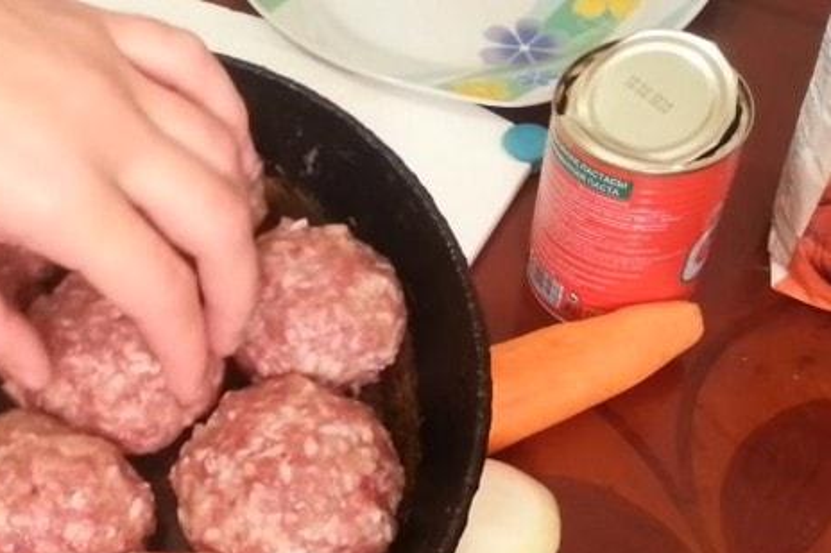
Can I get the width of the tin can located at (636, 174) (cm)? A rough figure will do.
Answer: 6 cm
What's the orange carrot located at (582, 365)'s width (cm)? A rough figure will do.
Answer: 3 cm
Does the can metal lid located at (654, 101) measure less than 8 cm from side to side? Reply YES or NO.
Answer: YES
